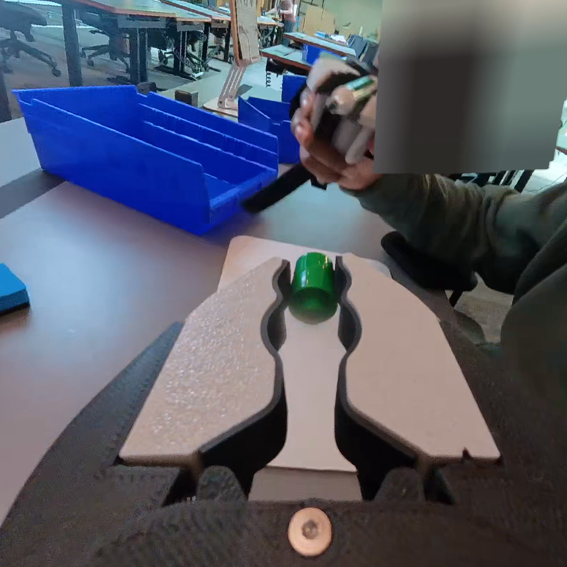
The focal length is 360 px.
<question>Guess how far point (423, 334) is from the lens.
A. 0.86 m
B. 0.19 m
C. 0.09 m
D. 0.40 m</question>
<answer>C</answer>
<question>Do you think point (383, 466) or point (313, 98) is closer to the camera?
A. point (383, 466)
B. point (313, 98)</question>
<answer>A</answer>
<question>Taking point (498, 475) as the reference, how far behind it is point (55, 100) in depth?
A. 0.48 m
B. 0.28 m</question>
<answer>A</answer>
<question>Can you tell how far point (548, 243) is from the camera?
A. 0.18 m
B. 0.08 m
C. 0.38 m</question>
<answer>C</answer>
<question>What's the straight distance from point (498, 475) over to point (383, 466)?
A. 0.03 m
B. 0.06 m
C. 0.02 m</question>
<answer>C</answer>
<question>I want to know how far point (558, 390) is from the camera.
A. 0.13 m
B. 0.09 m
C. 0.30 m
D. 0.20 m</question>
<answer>C</answer>
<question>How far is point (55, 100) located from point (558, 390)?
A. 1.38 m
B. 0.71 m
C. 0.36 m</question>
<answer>B</answer>
